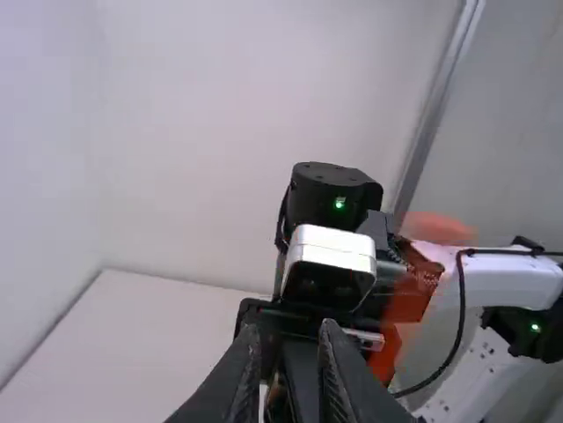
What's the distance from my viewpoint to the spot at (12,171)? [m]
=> 0.574 m
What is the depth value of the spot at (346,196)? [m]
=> 0.254 m
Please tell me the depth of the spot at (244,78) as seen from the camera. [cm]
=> 82.0 cm
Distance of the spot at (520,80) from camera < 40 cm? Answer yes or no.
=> No
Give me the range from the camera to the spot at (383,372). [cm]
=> 21.7 cm
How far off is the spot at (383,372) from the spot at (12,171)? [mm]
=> 660 mm
